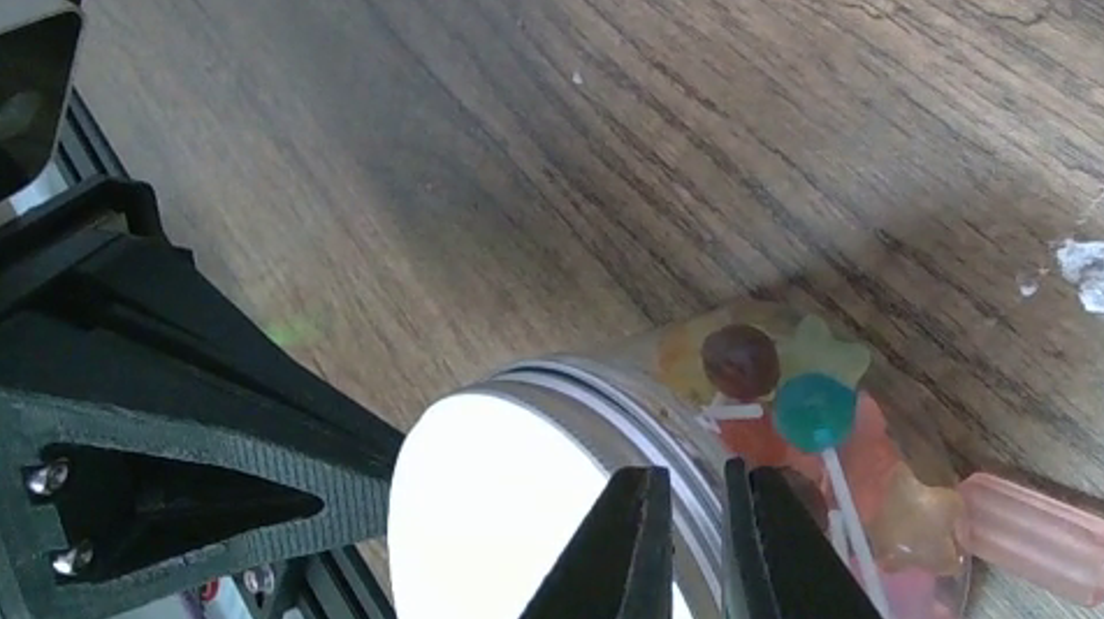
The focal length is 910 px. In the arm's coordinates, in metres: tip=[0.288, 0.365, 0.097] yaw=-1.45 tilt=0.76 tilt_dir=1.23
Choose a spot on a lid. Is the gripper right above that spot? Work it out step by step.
Lid: pixel (495, 488)
Where the gripper would land: (1002, 345)
Gap right in the picture ≈ -0.049 m
Gap up in the picture ≈ -0.016 m
Picture right, in the arm's axes = (cos(yaw), sin(yaw)) = (cos(-1.45), sin(-1.45)) = (0.121, -0.993)
Picture up, in the arm's axes = (-sin(yaw), cos(yaw)) = (0.993, 0.121)
Move = gap right × picture right + gap up × picture up = -0.049 × (0.121, -0.993) + (-0.016) × (0.993, 0.121) = (-0.022, 0.047) m
Goal = tip + move = (0.288, 0.365) + (-0.022, 0.047) = (0.266, 0.412) m
Distance to move = √((-0.022)² + 0.047²) = 0.052 m
Lined up (within 0.02 m)? 0.052 ≥ 0.02, so no
